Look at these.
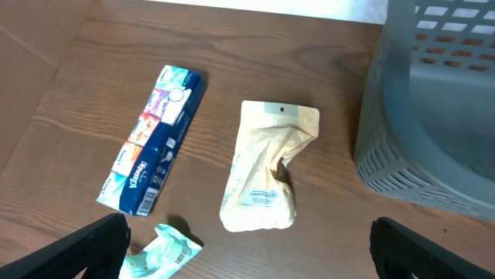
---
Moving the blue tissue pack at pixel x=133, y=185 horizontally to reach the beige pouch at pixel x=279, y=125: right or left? Right.
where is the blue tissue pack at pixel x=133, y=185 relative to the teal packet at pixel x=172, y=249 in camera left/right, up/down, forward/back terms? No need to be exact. Left: 7cm, up: 9cm, forward: 2cm.
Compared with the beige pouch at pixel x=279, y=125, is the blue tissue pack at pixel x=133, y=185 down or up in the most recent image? Down.
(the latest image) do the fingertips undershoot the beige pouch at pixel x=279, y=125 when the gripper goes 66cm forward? No.
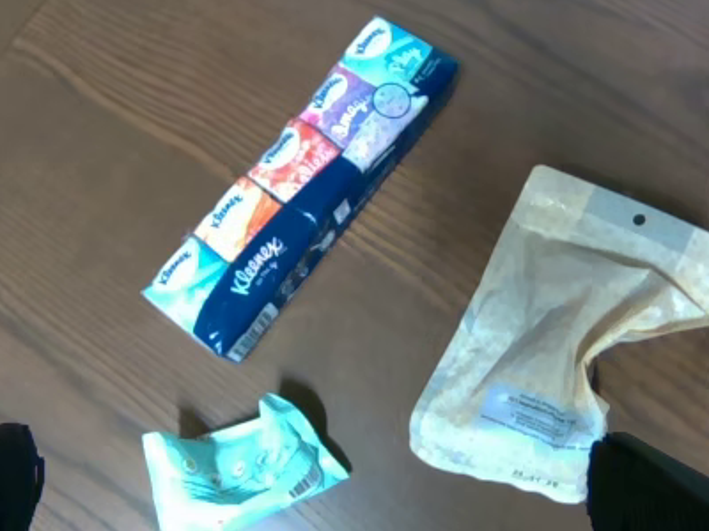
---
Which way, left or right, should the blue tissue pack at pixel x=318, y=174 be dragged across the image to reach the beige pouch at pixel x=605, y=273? Right.
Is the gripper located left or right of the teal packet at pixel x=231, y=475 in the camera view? Right.
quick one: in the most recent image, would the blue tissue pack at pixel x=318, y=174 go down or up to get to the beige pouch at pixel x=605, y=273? Down.
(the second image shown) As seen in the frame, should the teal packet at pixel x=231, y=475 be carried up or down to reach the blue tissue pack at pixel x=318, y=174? Up.
